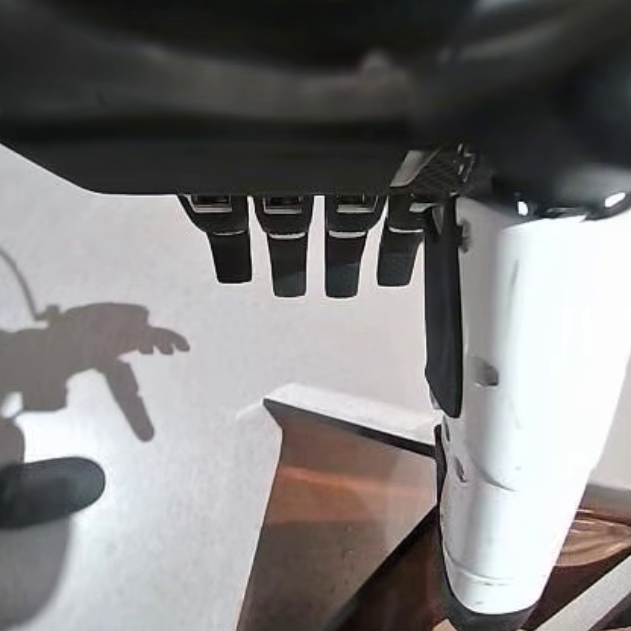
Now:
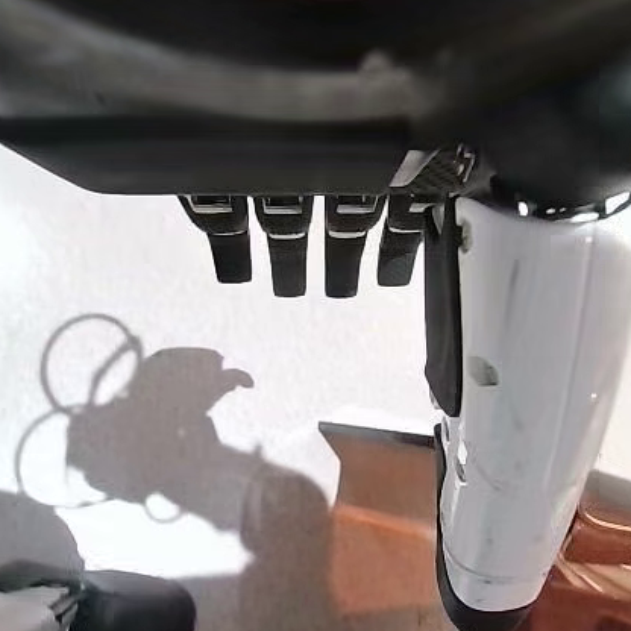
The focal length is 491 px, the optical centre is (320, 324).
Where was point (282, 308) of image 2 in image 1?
[231, 298]
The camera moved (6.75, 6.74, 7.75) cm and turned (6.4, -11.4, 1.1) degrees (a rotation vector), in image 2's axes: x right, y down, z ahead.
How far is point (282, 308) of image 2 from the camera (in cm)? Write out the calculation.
Match in image 1: (231, 298)
Lens distortion: small
With the camera's turn undone = (231, 298) rotated by (-6.4, 11.4, -1.1) degrees = (330, 354)
Parallax in x = 330 - 282 = 48 px
Pixels from centre = 330 - 320 = 10 px
Depth = (focal length * move right - pixels from centre * move ahead) / parallax = (491 * 6.75 - 10 * 7.75) / 48 = (3314.25 - 77.5) / 48 = 3236.75 / 48 = 67.4 cm
